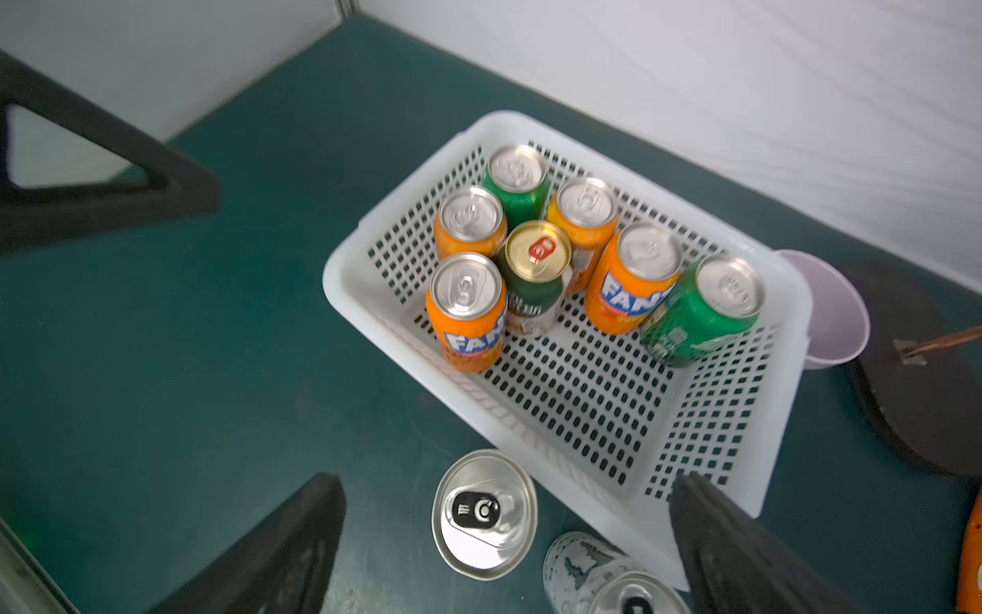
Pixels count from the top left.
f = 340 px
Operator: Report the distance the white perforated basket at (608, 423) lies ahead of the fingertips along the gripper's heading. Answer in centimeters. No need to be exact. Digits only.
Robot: 19
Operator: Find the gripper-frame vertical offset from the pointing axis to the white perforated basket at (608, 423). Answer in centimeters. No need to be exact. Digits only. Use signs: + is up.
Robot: -17
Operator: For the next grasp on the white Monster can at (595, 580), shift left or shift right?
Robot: right
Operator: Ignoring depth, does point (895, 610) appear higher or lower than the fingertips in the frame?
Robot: lower
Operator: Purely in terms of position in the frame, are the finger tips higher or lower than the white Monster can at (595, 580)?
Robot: higher
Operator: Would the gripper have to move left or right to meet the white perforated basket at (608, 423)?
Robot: right
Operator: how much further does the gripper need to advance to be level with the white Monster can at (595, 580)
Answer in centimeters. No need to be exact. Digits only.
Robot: 4
